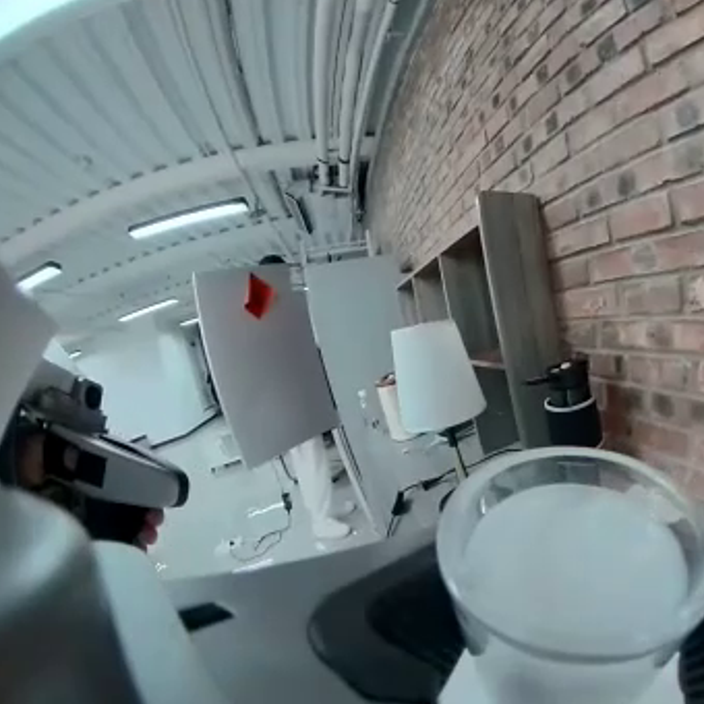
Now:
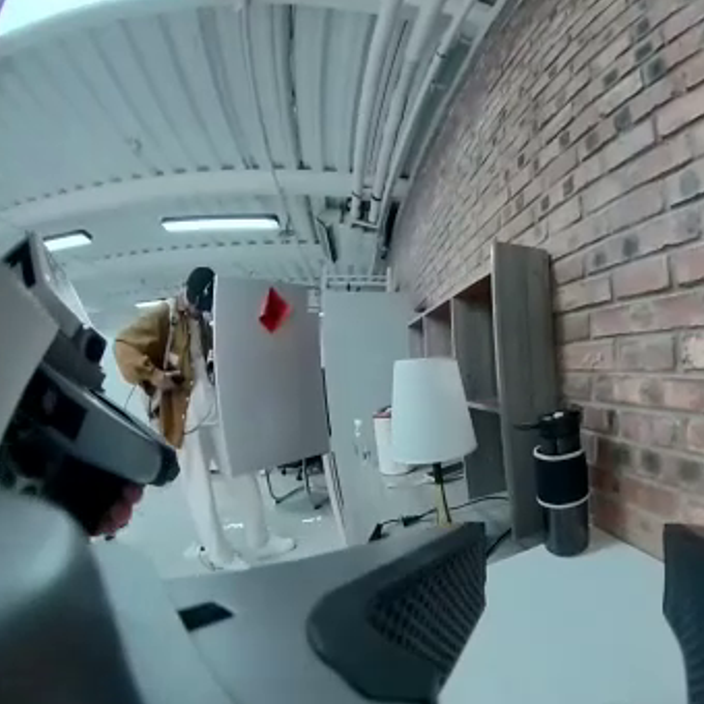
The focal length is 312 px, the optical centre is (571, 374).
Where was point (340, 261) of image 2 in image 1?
[316, 232]
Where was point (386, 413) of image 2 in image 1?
[389, 380]
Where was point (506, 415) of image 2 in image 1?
[511, 370]
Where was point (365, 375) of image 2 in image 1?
[361, 345]
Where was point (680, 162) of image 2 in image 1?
[675, 92]
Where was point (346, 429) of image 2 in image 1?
[351, 402]
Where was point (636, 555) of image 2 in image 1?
[653, 496]
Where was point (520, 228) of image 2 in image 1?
[503, 173]
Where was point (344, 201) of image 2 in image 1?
[311, 170]
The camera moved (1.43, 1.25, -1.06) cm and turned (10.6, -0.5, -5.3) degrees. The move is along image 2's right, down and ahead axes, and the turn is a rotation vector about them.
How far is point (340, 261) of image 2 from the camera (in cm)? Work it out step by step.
In image 1: (316, 232)
Lens distortion: too large to triangulate
Depth ~ 345.5 cm
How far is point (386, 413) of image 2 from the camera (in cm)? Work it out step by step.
In image 1: (389, 380)
Lens distortion: too large to triangulate
Depth ~ 96.2 cm
